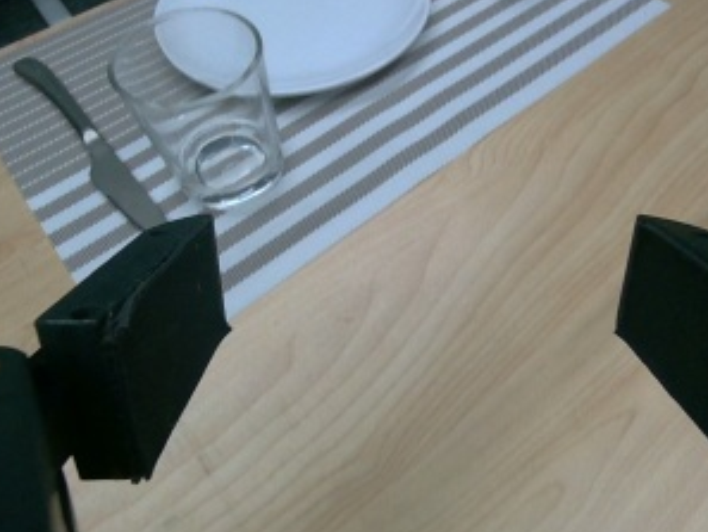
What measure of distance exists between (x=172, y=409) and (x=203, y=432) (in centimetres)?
17.3

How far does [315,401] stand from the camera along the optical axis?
24.6 centimetres

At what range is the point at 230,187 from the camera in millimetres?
293

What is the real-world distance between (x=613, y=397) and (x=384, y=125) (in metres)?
0.21

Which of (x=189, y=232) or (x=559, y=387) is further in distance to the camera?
(x=559, y=387)

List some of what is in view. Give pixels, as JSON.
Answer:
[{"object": "glass", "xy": [201, 103]}]

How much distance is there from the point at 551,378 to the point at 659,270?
16.6cm

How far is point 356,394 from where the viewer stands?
0.25 m

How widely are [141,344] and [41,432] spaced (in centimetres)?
1.9

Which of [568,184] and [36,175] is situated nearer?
[568,184]

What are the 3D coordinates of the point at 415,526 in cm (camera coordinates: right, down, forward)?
(2.6, 10.9, 21.5)

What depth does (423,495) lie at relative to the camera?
0.724ft

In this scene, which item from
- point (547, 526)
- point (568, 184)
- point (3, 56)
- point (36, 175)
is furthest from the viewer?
point (3, 56)

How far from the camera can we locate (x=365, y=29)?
0.37 meters

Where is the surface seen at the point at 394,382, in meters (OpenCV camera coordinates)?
(0.020, 0.056, 0.246)

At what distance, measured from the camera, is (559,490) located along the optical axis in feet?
0.71

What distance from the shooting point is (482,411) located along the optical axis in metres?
0.24

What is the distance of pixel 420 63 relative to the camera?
0.36 meters
